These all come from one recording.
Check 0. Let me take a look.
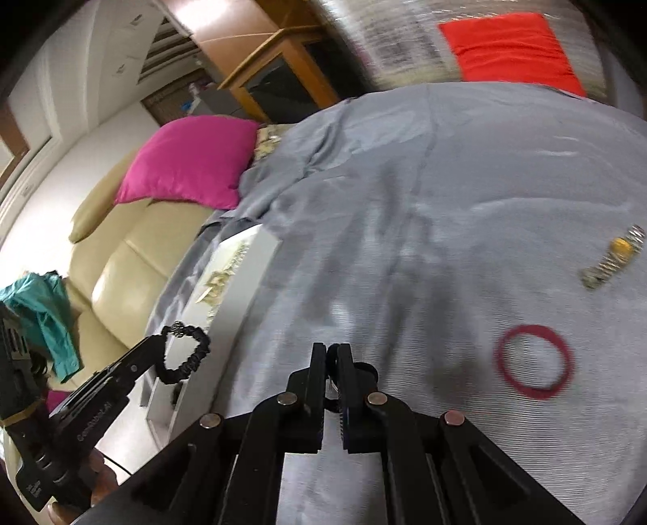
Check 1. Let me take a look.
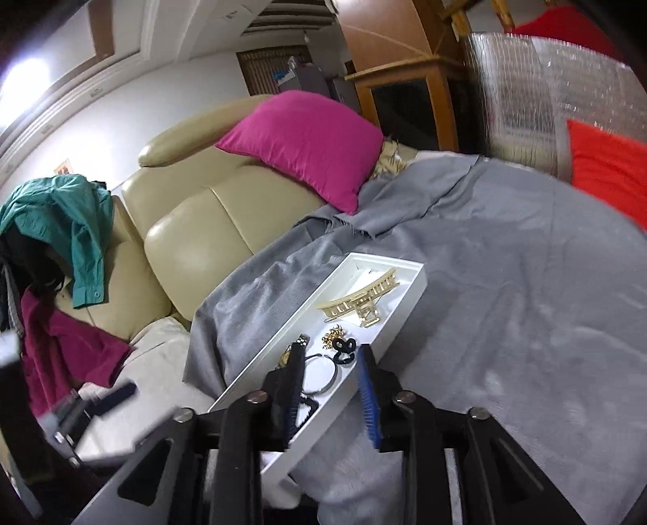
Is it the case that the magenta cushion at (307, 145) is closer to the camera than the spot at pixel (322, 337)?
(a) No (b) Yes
(a)

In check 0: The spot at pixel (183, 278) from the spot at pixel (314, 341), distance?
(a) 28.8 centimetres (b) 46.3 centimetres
(b)

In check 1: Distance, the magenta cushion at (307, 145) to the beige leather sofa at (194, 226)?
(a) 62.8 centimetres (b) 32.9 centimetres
(b)

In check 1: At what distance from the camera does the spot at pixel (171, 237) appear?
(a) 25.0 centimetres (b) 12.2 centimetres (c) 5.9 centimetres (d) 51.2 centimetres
(d)

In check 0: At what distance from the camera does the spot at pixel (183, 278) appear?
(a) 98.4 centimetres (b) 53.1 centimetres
(b)

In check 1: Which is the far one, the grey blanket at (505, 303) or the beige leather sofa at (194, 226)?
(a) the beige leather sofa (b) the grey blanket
(a)

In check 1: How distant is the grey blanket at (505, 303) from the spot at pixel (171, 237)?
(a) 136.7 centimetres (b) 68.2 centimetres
(b)

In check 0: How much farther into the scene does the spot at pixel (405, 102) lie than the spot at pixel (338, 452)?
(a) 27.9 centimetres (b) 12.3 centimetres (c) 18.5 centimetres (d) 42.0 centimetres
(a)

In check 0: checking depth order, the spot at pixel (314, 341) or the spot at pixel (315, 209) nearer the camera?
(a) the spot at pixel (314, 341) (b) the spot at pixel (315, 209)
(a)

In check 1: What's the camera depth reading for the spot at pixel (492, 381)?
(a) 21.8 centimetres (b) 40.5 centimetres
(a)

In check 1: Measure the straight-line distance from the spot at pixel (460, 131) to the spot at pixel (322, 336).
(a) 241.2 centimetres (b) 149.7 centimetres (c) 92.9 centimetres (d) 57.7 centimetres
(c)

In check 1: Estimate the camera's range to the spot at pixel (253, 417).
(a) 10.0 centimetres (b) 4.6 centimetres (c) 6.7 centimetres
(c)

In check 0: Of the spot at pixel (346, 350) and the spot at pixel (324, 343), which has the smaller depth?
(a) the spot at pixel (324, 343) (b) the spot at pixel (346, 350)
(b)

